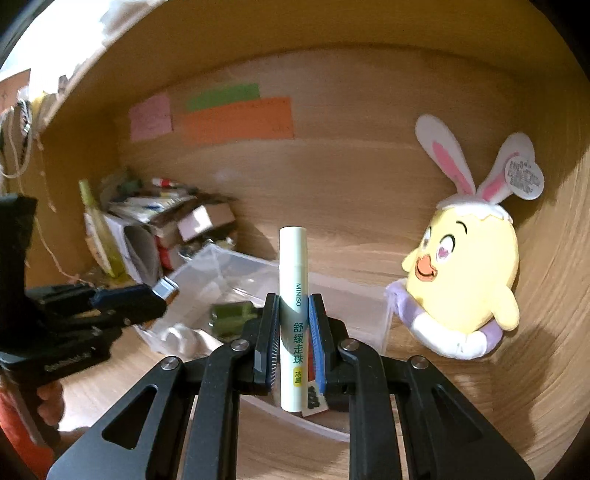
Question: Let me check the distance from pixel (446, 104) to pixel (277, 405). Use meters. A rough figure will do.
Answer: I'd say 0.40 m.

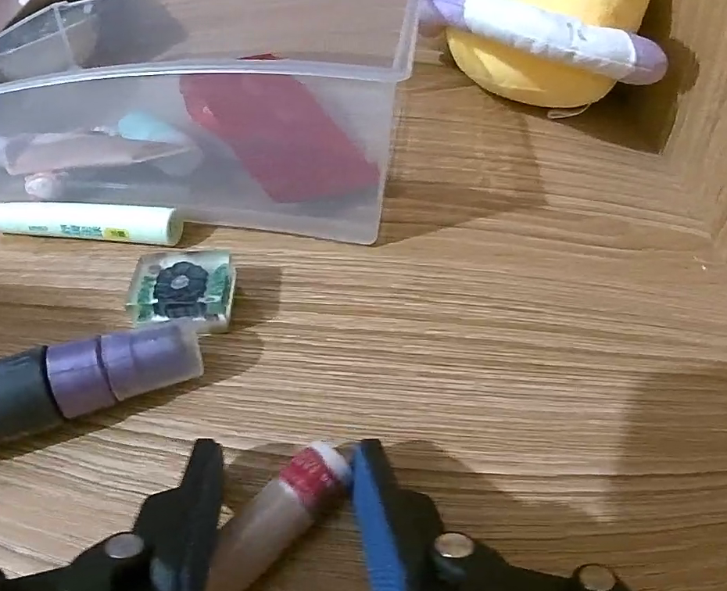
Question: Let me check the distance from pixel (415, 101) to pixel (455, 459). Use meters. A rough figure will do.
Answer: I'd say 0.22 m.

